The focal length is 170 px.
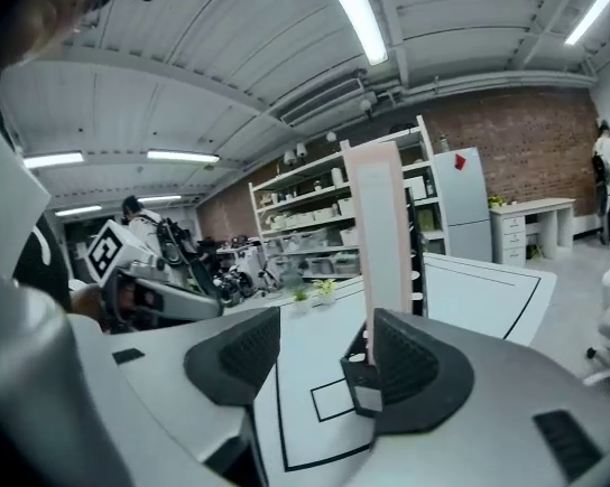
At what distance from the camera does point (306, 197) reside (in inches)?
98.72

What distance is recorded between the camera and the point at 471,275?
0.41 m

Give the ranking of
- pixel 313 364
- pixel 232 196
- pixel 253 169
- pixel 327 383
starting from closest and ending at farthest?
1. pixel 327 383
2. pixel 313 364
3. pixel 253 169
4. pixel 232 196

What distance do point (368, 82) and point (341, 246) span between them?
8.122ft

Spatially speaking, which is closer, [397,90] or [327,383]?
[327,383]

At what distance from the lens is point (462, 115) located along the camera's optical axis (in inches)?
55.37

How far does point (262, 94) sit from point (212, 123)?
3.406 ft

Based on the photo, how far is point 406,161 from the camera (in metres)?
2.09

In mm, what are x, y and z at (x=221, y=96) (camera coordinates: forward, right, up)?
(1533, -1075, 1729)

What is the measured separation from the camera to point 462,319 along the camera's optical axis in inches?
10.92

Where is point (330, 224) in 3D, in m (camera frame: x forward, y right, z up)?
(2.679, 0.403, 0.305)

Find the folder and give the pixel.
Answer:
[386, 221]

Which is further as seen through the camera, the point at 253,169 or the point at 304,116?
the point at 253,169

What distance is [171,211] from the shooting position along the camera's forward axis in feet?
15.54

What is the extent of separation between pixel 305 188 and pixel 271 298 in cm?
200.2

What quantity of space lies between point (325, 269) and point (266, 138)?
290.4 centimetres

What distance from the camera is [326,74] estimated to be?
4.775 feet

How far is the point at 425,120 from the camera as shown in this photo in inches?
69.05
